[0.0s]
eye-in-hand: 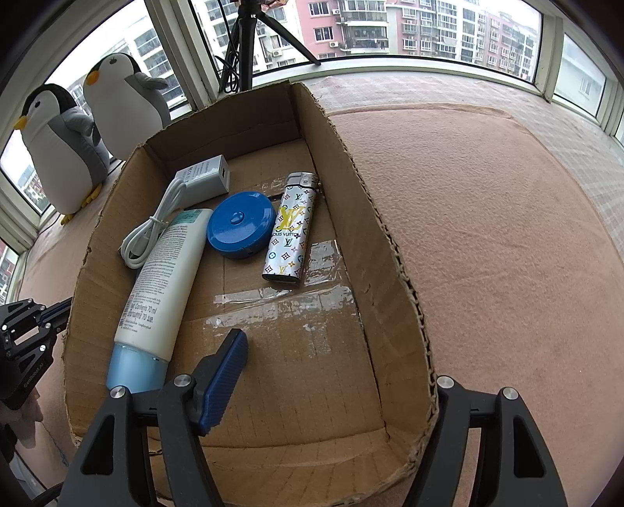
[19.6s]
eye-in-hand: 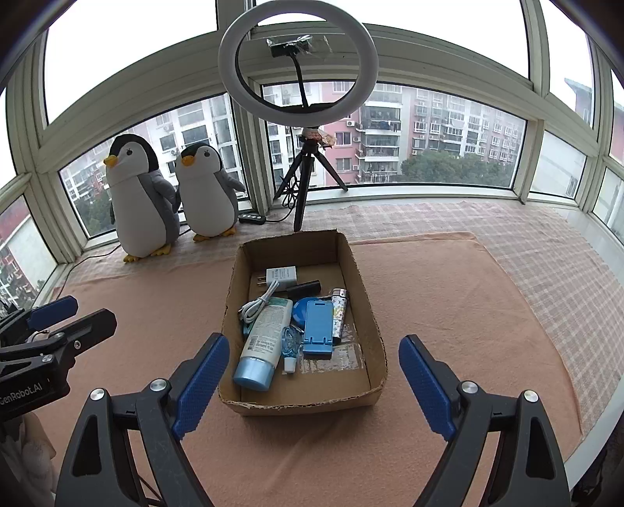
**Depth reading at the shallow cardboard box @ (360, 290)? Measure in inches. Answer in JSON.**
{"value_in": 12.8}

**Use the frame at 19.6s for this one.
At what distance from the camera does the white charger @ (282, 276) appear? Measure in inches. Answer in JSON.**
{"value_in": 15.6}

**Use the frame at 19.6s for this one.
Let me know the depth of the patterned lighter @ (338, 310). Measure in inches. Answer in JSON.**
{"value_in": 13.9}

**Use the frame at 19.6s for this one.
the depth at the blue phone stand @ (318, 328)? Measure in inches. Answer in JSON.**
{"value_in": 13.0}

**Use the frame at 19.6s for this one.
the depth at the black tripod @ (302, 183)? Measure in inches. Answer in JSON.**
{"value_in": 18.5}

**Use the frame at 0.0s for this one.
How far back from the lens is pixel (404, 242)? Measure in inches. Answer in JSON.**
{"value_in": 6.2}

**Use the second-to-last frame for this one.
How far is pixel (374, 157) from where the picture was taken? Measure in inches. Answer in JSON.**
{"value_in": 8.2}

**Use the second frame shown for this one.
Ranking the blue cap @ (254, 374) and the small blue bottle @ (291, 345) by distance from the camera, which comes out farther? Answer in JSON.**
{"value": "small blue bottle"}

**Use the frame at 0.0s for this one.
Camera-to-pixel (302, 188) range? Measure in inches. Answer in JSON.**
{"value_in": 6.6}

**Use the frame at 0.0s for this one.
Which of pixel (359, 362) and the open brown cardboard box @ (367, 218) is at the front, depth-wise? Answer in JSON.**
{"value": "open brown cardboard box @ (367, 218)"}

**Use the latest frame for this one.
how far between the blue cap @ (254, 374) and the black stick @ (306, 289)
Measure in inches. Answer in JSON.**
{"value_in": 6.5}

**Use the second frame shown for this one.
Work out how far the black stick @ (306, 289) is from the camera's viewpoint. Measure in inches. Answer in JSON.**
{"value_in": 15.2}

